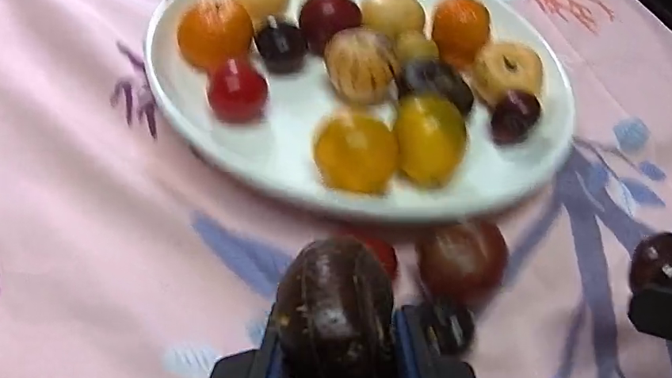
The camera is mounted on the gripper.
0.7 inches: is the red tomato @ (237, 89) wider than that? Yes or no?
yes
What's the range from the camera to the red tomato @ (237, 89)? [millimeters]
234 millimeters, roughly.
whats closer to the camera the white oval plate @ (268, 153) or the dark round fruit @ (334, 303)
Pretty sure it's the dark round fruit.
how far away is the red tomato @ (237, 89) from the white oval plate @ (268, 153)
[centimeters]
About 3.6 centimeters apart.
